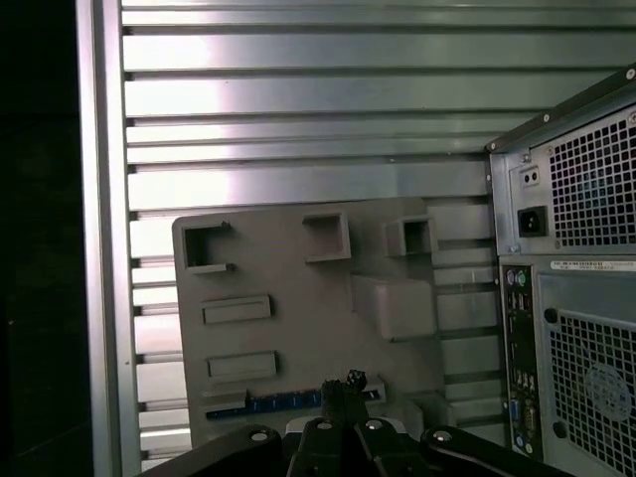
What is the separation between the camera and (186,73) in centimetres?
33.6

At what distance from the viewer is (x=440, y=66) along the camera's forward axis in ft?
1.172

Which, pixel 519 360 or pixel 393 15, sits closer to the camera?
pixel 519 360

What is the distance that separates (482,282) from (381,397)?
0.138 meters

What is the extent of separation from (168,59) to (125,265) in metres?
0.180

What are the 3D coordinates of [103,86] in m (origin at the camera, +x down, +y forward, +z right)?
(-0.132, 0.329, -0.181)

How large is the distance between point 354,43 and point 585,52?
0.737 ft

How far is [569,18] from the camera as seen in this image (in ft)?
1.217

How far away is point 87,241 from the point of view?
322 mm

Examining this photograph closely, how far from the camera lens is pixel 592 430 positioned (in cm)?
25.0

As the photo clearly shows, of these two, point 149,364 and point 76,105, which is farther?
point 76,105

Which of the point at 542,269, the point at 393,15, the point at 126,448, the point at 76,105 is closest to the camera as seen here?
the point at 542,269

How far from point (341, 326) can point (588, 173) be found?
0.692 feet

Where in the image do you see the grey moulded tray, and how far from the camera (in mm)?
(299, 339), 329 mm

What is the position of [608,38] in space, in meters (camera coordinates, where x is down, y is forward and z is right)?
(-0.197, 0.374, 0.280)

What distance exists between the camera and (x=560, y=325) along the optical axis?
27.0 centimetres

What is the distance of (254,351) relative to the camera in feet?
1.064

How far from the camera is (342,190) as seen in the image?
0.344 metres
